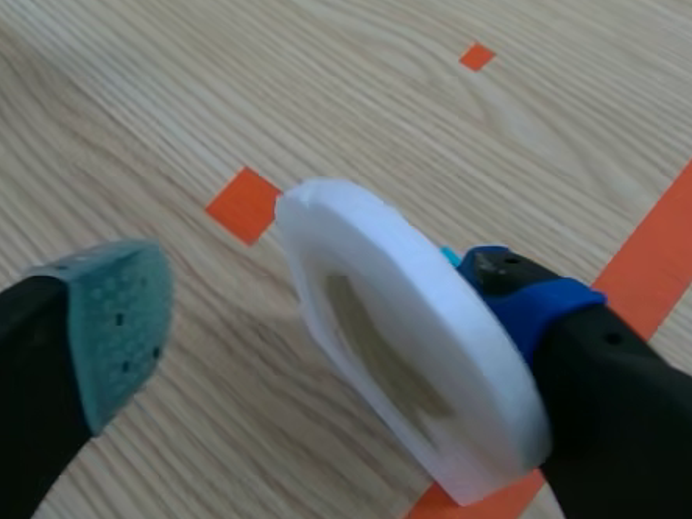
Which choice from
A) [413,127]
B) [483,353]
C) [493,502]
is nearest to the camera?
[483,353]

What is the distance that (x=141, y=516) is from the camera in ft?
0.496

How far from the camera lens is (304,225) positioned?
105mm

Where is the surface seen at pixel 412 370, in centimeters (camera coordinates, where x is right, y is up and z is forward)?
(1.1, -1.9, 10.3)

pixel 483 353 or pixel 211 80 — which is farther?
pixel 211 80

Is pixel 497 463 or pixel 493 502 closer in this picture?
pixel 497 463

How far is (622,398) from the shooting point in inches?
3.19

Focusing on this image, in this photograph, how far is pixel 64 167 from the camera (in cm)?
19.8

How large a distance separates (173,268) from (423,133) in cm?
8.6

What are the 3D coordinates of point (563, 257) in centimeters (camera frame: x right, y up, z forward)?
(6.1, 0.0, 16.9)

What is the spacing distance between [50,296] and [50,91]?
0.141m

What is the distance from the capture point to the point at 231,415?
0.523 ft

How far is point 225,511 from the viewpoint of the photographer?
0.150 m

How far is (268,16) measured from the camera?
0.219 metres

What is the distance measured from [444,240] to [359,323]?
7.1 cm

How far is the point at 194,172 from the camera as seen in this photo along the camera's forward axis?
193 mm

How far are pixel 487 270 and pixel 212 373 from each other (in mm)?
89

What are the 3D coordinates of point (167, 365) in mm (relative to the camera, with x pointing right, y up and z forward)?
(-48, -29, 167)

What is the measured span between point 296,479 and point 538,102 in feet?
0.441

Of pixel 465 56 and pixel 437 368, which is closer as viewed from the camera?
pixel 437 368

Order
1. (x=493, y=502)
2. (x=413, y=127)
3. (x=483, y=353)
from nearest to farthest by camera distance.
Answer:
(x=483, y=353)
(x=493, y=502)
(x=413, y=127)

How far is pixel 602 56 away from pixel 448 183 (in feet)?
0.236

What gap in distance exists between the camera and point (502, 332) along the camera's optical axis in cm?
8.3
